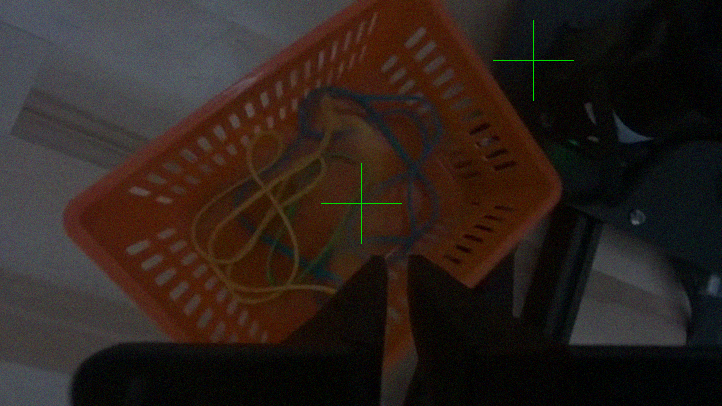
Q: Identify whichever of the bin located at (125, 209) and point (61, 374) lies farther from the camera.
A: Point (61, 374)
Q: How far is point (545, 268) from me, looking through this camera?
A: Around 21.5 centimeters
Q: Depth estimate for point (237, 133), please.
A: Around 15.0 centimeters
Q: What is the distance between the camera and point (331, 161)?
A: Around 18.6 centimeters
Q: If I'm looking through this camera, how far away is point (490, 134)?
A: Around 16.5 centimeters
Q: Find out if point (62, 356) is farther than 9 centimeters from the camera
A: Yep
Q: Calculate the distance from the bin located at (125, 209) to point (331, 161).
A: Around 9.2 centimeters
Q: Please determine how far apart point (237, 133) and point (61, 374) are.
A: Around 13.3 centimeters
